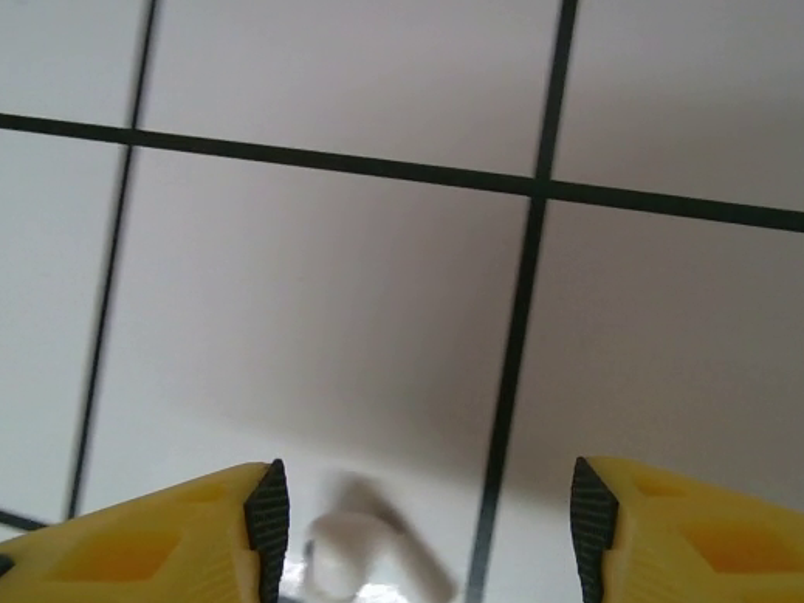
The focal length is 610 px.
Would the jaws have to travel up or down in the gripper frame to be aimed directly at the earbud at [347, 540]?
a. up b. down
b
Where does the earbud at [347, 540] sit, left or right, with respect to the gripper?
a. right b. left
b
